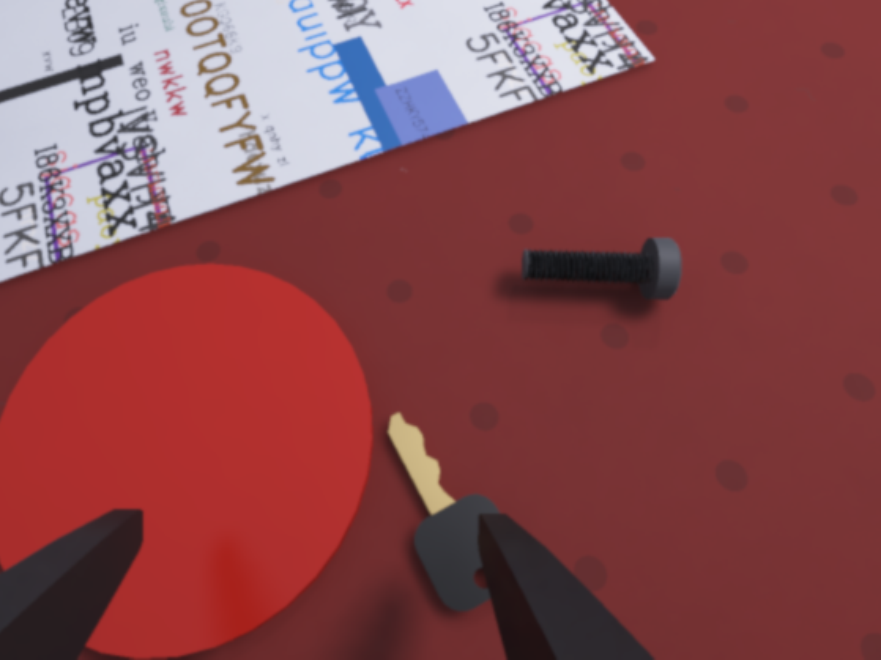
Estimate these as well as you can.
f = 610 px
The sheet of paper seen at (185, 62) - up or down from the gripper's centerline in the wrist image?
Up
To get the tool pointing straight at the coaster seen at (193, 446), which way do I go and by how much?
Left: 31 mm; up: 3 mm
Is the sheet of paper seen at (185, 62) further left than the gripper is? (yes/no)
Yes
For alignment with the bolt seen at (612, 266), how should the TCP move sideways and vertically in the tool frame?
Right: 69 mm; up: 44 mm
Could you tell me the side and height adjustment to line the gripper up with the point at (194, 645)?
Left: 25 mm; down: 31 mm
